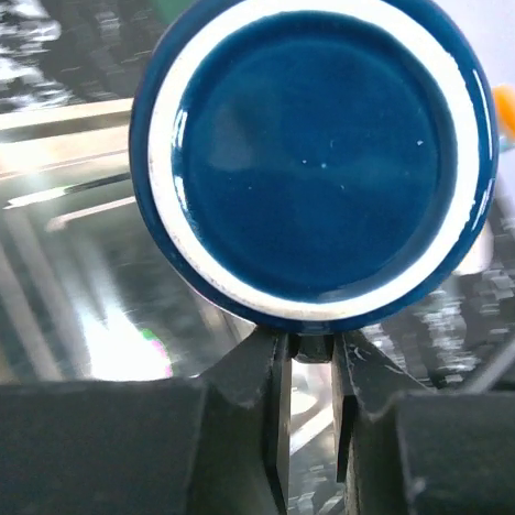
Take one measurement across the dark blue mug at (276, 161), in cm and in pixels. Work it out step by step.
True size ≈ 7.8 cm
Edge pixels: (131, 161), (496, 161)
Apparent size = 496 − 131 = 365 px
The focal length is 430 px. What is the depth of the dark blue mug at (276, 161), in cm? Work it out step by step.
Distance = focal length × true size / apparent size = 430 × 7.8 / 365 = 9.2 cm
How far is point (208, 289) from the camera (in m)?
0.099
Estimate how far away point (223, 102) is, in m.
0.090
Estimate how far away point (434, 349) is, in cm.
52.9
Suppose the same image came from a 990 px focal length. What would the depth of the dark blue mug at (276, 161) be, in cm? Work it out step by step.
Distance = focal length × true size / apparent size = 990 × 7.8 / 365 = 21.2 cm
